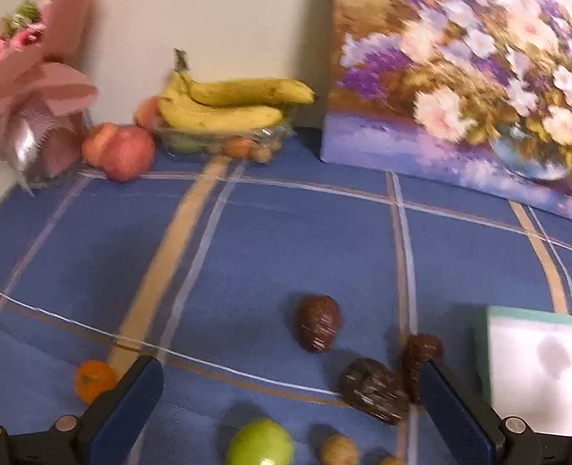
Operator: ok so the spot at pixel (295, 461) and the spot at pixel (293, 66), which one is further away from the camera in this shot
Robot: spot at pixel (293, 66)
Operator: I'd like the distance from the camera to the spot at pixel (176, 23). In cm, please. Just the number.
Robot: 37
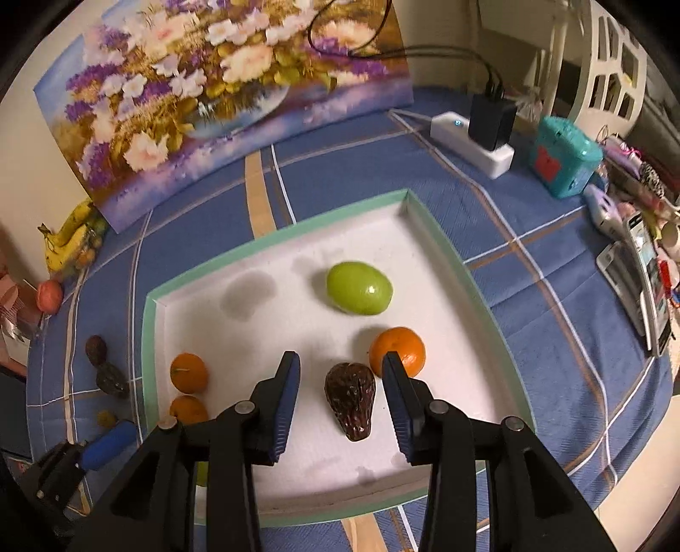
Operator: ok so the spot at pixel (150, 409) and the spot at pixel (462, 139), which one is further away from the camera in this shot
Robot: spot at pixel (462, 139)
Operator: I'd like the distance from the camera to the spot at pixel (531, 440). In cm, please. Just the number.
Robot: 5
